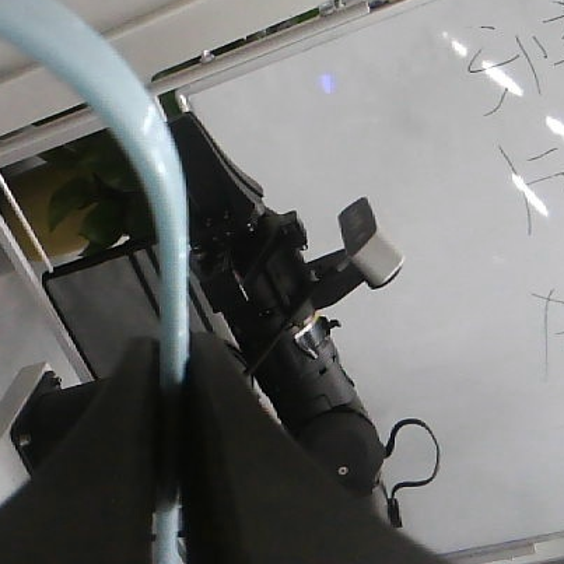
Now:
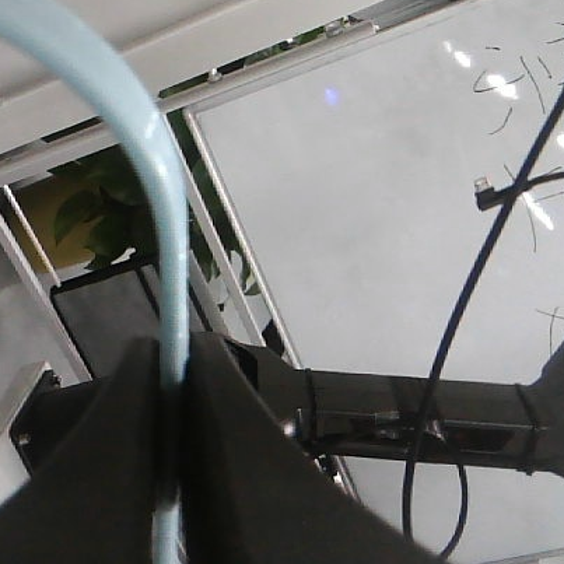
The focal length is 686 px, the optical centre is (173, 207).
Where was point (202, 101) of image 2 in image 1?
[194, 82]
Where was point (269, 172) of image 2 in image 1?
[262, 155]
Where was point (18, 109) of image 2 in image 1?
[10, 94]
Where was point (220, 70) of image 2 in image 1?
[213, 52]
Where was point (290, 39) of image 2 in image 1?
[286, 20]
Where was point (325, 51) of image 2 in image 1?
[319, 30]
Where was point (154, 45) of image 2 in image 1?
[147, 28]
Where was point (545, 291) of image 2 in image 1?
[540, 275]
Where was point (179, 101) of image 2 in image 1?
[171, 83]
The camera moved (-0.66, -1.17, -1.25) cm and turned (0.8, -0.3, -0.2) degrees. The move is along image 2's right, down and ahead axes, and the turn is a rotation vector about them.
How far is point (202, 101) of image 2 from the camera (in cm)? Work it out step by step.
Same point in image 1: (194, 82)
Lens distortion: small
Corrected for the turn = (194, 82) rotated by (-0.8, 0.3, 0.2) degrees = (198, 92)
Parallax in y = 92 − 101 = -9 px, too small to triangulate
Depth by eye ≈ 108.7 cm
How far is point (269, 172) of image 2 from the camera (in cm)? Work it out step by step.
Same point in image 1: (262, 155)
Lens distortion: small
Corrected for the turn = (262, 155) rotated by (-0.8, 0.3, 0.2) degrees = (266, 165)
Parallax in y = 165 − 172 = -7 px, too small to triangulate
Depth by eye ≈ 112.4 cm
